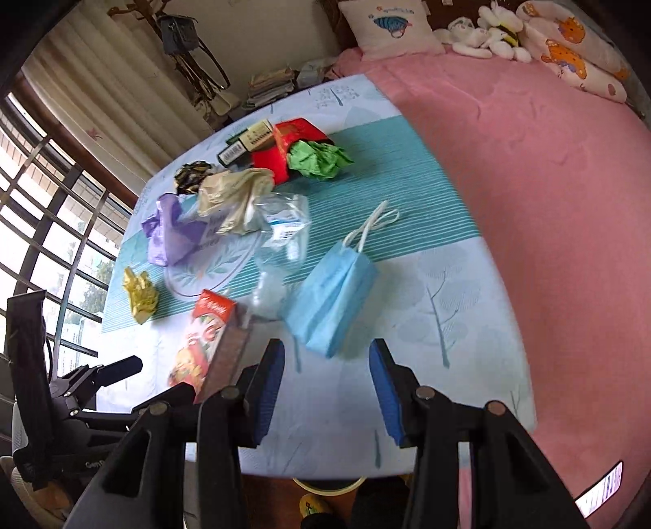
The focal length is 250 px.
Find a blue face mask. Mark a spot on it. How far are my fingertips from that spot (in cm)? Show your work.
Where the fingertips would meet: pixel (328, 347), depth ~ 12.9 cm
Blue face mask: pixel (322, 309), depth ~ 19.4 cm
Forward = object depth - fingertip depth = 19.4 - 12.9 = 6.5 cm
Right of the fingertips ~ -0.4 cm
Down from the fingertips ~ -1.3 cm
Distance = sqrt(forward**2 + right**2 + down**2) = sqrt(6.5**2 + (-0.4)**2 + (-1.3)**2) = 6.6 cm
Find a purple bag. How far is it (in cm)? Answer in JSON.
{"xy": [173, 239], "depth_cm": 27.1}
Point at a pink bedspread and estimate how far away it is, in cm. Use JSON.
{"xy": [507, 158], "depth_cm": 36.3}
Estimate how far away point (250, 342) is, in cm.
22.8
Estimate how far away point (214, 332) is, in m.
0.20
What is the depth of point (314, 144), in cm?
24.3
